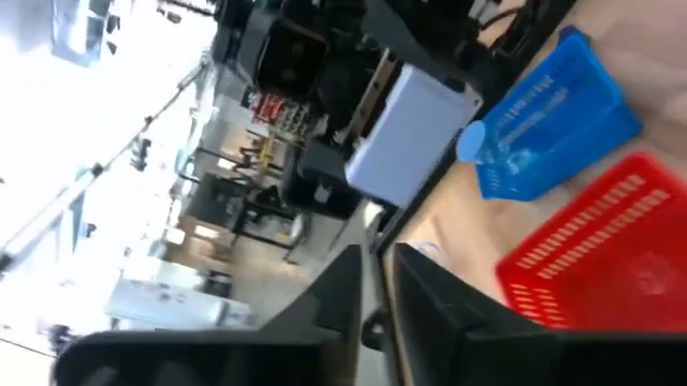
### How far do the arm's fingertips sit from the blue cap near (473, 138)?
Approximately 28.1 cm

